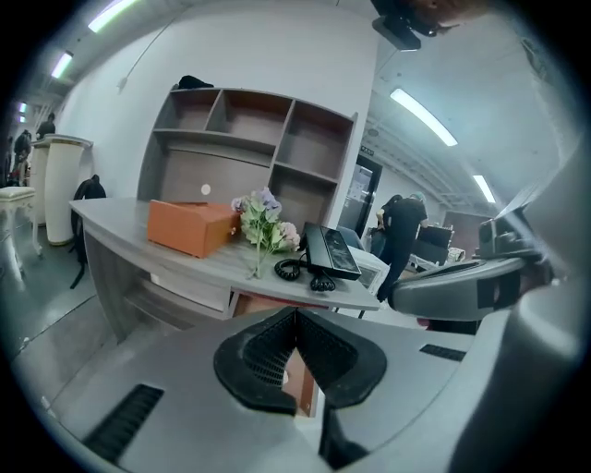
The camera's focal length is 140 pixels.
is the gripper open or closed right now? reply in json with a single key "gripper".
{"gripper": "open"}
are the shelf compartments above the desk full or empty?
they look empty.
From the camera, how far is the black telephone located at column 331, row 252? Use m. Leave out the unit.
0.322
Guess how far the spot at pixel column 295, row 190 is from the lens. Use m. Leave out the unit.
0.608
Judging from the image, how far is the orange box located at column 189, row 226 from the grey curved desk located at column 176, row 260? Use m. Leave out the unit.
0.062
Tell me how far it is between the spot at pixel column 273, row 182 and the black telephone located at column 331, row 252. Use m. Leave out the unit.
0.425
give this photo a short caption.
robot gripper facing an office desk
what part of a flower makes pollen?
the anther, on the stamen
